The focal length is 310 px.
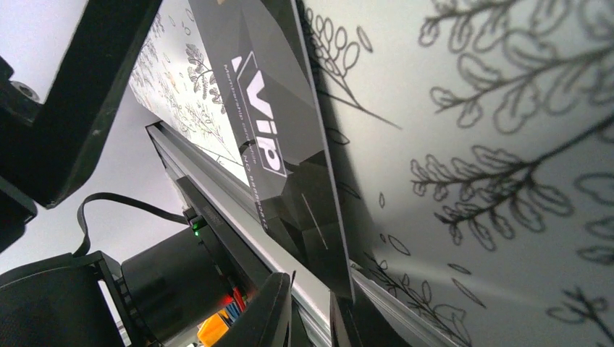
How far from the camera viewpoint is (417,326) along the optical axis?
6.8 cm

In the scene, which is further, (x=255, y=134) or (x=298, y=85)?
(x=255, y=134)

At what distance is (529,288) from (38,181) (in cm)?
9.9

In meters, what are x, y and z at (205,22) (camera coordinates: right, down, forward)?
(-0.028, -0.042, 0.084)

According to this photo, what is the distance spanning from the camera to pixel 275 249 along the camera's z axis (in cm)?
14.7

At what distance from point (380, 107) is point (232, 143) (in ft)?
0.280

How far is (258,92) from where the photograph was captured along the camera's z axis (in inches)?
2.91

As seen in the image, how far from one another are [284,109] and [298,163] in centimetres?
1.3

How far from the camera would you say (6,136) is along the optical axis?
0.068 m

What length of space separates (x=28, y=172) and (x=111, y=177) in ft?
1.443

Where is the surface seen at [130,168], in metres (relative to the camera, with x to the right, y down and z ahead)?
(-0.266, -0.012, 0.462)

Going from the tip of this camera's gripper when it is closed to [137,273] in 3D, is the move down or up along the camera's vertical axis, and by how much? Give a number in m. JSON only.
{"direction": "down", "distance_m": 0.026}

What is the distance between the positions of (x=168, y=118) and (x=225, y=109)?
162mm

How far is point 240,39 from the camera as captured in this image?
7.0 centimetres

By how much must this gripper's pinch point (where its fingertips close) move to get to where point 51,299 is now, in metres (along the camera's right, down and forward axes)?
(-0.135, 0.030, 0.064)

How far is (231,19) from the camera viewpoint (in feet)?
0.228

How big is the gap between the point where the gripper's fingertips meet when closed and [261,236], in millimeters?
69

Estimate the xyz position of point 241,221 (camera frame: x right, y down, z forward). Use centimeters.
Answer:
(-3.8, 2.6, 17.5)

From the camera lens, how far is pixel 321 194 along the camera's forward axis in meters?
0.068

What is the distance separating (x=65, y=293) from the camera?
16.4cm

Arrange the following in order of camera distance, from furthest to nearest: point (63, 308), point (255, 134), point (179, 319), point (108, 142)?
point (108, 142), point (179, 319), point (63, 308), point (255, 134)

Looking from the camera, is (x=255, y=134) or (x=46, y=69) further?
(x=46, y=69)

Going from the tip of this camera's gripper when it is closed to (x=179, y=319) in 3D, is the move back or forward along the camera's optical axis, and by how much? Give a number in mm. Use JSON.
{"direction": "forward", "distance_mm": 95}

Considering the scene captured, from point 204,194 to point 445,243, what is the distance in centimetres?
20.9

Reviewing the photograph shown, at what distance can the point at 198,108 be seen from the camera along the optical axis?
142 mm

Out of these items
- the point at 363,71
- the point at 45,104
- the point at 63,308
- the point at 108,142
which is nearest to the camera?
the point at 363,71

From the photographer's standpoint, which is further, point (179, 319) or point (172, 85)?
point (179, 319)
